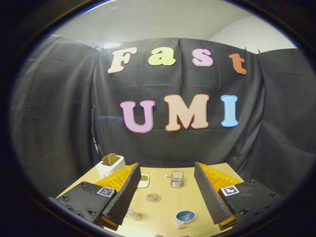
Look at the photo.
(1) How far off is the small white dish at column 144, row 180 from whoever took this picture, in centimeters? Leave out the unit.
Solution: 58.7
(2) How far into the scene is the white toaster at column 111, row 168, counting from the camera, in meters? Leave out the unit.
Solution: 0.510
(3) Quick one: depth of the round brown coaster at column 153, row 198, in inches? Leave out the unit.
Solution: 16.9
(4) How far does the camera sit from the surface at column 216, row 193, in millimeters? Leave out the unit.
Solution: 56
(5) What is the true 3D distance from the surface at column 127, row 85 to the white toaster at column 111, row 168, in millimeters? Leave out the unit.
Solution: 718
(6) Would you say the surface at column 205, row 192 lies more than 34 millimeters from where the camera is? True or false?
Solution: True
